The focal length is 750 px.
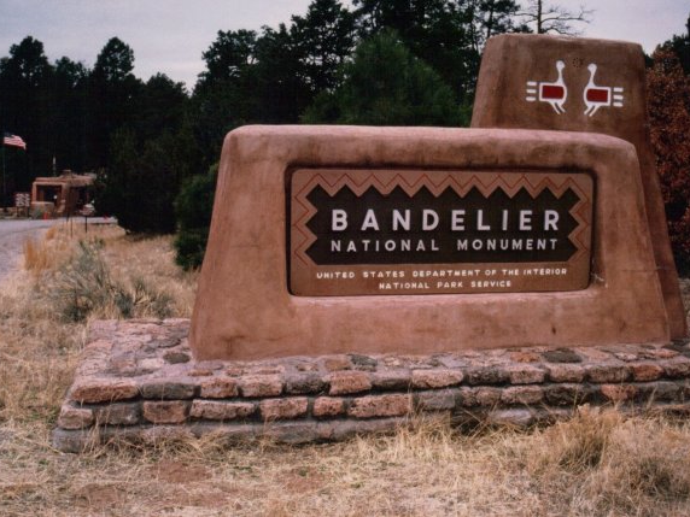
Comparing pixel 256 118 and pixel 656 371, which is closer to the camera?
pixel 656 371

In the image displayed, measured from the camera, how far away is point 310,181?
439cm

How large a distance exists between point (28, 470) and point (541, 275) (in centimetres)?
312

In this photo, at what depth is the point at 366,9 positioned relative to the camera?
1959 cm

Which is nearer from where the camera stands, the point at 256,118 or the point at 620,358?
the point at 620,358

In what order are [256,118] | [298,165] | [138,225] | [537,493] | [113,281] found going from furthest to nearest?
[256,118] → [138,225] → [113,281] → [298,165] → [537,493]

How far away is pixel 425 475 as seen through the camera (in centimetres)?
365

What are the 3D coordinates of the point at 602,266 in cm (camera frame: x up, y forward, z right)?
(-5, 476, 163)

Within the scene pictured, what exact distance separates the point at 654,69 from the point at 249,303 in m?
8.58

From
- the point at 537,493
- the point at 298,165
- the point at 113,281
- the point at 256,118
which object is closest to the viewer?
the point at 537,493

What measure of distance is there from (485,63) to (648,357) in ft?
7.14

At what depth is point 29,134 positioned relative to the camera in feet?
64.5

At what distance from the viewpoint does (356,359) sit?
4.30 m

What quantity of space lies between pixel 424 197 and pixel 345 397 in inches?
52.4

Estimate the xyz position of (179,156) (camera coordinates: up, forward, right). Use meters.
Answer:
(2.22, 16.36, -3.59)

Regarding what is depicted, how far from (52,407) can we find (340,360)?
5.97ft

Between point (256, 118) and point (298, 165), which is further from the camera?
point (256, 118)

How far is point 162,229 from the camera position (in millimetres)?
17472

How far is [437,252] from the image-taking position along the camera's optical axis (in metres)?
4.61

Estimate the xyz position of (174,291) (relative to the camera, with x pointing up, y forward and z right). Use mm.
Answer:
(-387, 8977, -2029)

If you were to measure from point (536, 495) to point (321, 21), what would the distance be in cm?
1918

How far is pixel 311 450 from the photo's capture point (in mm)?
3966

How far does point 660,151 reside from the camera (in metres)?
10.0
